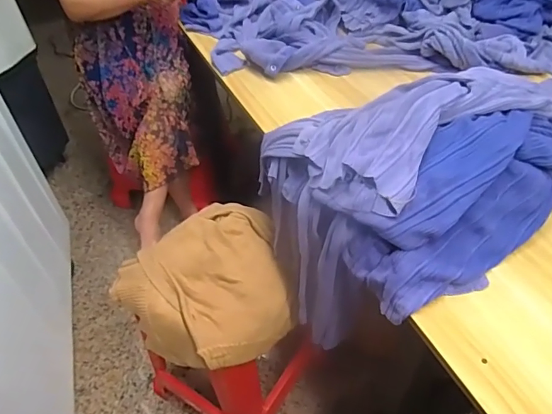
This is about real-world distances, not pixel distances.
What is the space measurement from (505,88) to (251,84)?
490 mm

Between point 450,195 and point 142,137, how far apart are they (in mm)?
848

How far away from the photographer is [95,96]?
1.276 m

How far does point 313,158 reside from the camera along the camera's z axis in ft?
2.214

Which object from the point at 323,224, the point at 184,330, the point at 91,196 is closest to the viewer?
the point at 323,224

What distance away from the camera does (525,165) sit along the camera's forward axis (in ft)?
1.990

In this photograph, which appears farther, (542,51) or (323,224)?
(542,51)

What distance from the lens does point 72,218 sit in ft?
5.335

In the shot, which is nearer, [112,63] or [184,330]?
[184,330]

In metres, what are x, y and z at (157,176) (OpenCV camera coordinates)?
(-0.317, -0.081, 1.206)

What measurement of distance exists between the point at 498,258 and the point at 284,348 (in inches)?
30.96

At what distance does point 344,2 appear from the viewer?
41.45 inches

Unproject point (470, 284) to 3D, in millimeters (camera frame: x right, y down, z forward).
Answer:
(254, 101, 591)

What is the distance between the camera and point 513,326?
0.560m

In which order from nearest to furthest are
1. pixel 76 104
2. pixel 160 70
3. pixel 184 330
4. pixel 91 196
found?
pixel 184 330 < pixel 160 70 < pixel 91 196 < pixel 76 104

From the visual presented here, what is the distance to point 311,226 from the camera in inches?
27.05

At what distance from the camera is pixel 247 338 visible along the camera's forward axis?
0.835m

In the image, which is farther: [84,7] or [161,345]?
[84,7]

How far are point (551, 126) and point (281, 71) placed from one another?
1.682 ft

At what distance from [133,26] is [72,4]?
0.507 ft

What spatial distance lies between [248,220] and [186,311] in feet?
0.743

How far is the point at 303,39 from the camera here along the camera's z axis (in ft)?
3.190

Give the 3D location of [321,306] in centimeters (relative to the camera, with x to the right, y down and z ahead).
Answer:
(7.8, 17.0, 77.1)
